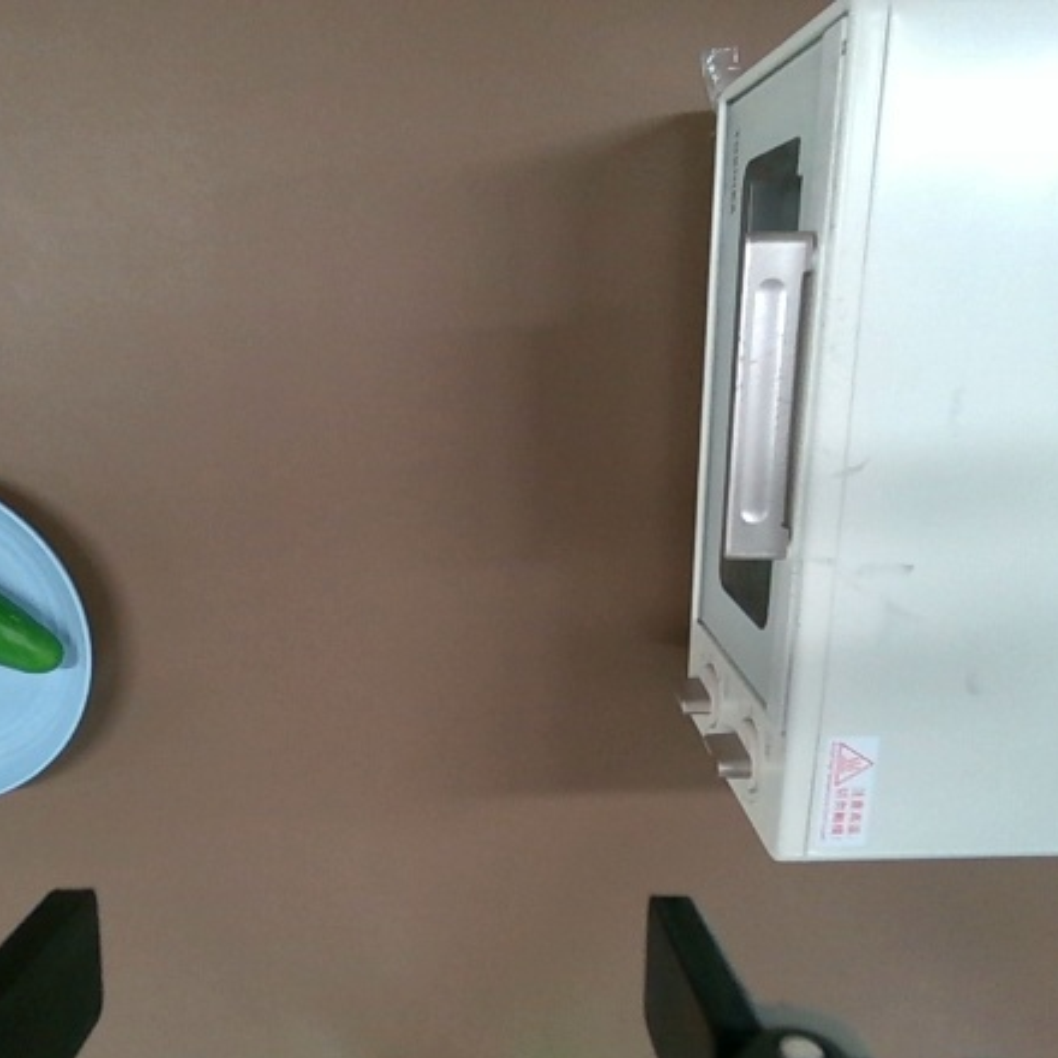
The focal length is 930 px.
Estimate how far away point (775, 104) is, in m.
0.412
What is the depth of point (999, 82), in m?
0.328
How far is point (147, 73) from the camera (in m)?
0.511
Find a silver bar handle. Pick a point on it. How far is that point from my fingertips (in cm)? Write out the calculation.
Where the fingertips would meet: at (390, 896), depth ≈ 15.5 cm
Silver bar handle: at (777, 258), depth ≈ 36.5 cm
Ahead = object depth - fingertip depth = 36.5 - 15.5 = 21.0 cm
Right of the fingertips ≈ 14.0 cm
Down from the fingertips ≈ -18.0 cm
Straight-line distance = √(ahead² + right² + down²) = √(21.0² + 14.0² + (-18.0)²) = 31.0 cm
